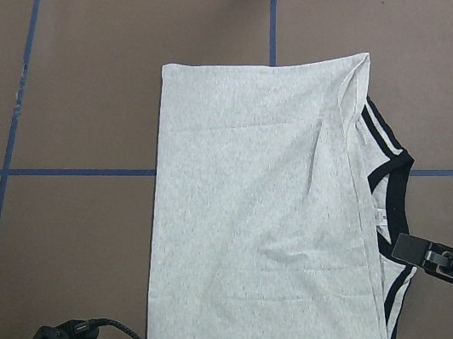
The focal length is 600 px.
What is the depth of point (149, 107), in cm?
93.7
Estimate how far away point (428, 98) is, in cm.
94.8
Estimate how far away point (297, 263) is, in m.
0.838
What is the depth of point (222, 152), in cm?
90.3
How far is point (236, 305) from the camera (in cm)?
82.0
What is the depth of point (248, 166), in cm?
89.5
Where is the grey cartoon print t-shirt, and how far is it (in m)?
(275, 287), 0.827 m
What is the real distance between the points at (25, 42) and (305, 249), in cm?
58.6
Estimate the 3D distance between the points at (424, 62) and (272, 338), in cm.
52.1
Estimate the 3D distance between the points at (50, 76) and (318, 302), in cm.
56.0
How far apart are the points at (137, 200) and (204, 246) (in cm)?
13.8
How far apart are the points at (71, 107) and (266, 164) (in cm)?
32.5
